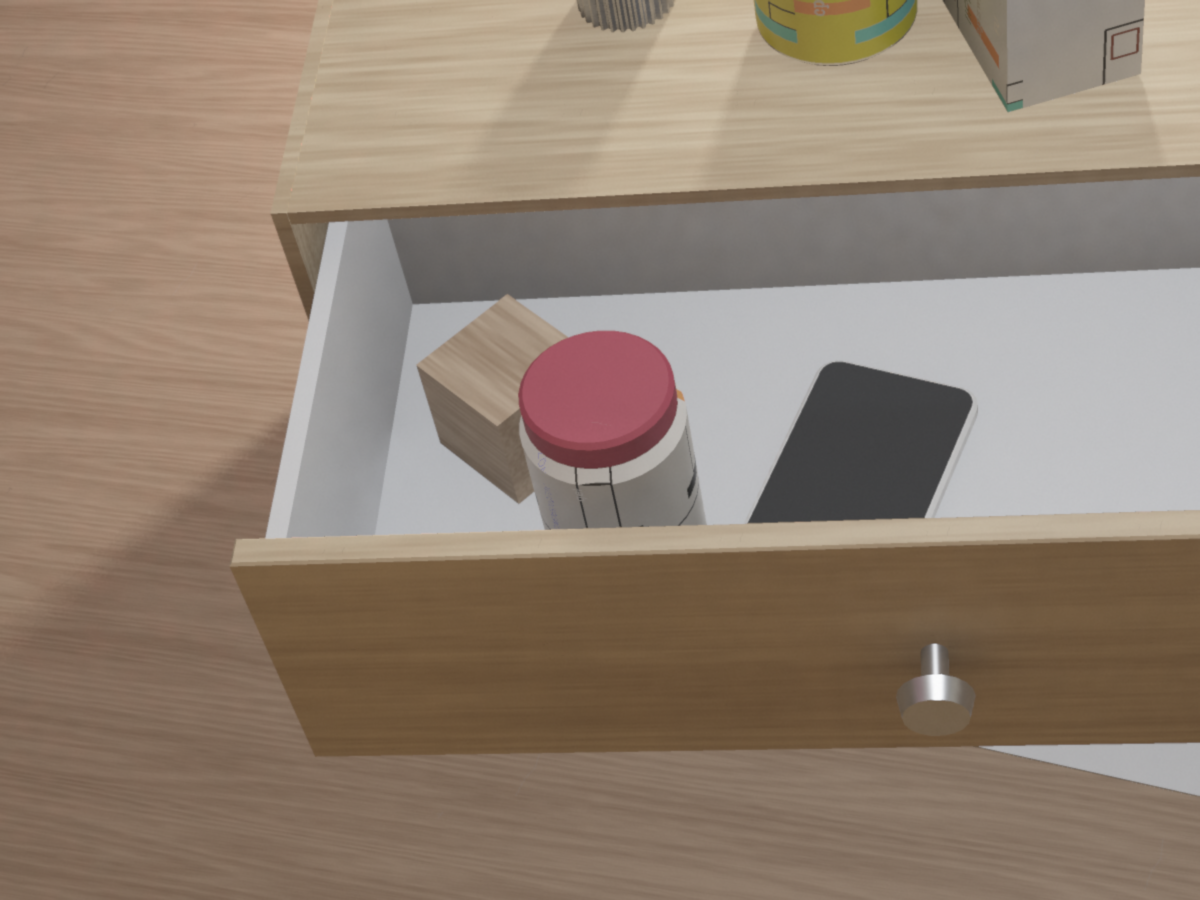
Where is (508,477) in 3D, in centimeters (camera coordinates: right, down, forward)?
(-3.9, 1.2, 96.1)

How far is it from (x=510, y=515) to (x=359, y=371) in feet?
0.291

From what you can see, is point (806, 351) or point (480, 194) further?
point (806, 351)

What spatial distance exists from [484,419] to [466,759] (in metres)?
0.209

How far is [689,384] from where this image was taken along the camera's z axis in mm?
1001

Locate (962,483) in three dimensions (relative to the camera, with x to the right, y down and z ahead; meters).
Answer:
(0.151, 0.014, 0.946)

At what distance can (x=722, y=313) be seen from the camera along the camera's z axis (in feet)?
3.364

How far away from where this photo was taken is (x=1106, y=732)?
2.797 feet

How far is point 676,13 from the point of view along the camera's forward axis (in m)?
0.950

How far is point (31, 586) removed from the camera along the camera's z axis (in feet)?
3.867

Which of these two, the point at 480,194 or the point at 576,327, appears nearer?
the point at 480,194

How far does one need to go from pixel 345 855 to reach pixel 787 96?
1.334 ft

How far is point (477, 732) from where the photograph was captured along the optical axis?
884mm

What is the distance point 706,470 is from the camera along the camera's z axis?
3.180 ft

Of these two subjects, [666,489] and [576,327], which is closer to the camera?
[666,489]

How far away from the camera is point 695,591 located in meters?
0.800

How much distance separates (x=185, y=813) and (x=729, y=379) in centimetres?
33.4

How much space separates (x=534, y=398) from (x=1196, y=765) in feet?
1.213

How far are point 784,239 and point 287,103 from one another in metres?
0.488

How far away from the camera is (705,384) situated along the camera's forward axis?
1.000 metres

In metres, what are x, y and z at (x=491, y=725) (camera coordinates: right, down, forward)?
(-0.042, 0.107, 0.879)

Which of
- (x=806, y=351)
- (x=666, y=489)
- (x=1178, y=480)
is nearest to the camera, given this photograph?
(x=666, y=489)

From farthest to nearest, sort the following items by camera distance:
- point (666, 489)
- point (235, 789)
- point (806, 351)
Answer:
point (235, 789) → point (806, 351) → point (666, 489)
